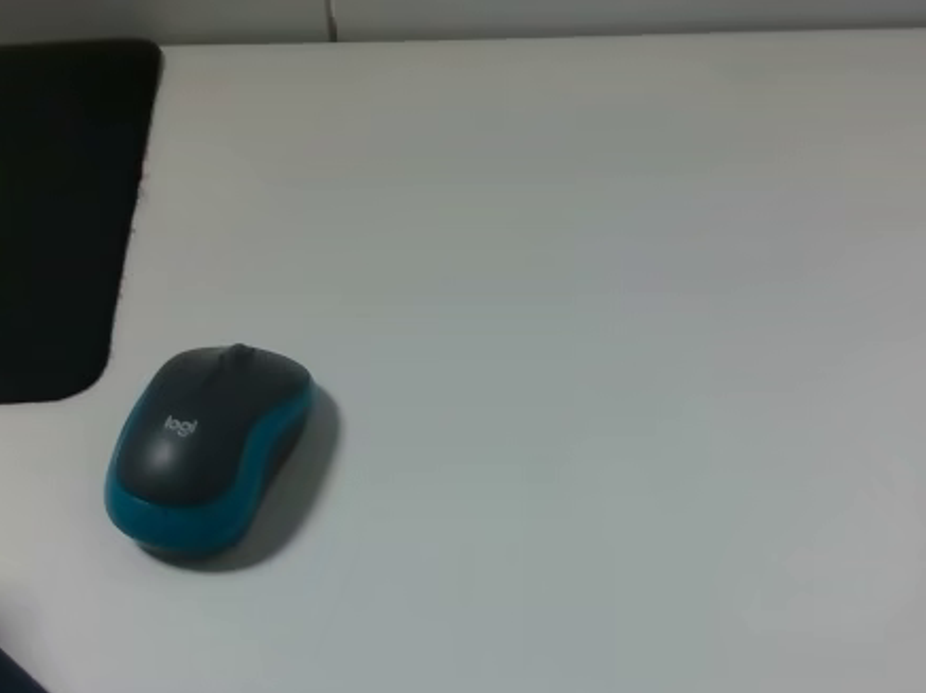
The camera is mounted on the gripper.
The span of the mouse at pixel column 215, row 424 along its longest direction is 8.4 cm.
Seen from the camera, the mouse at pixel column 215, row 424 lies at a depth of 43.4 cm.
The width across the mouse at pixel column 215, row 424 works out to 5.3 cm.
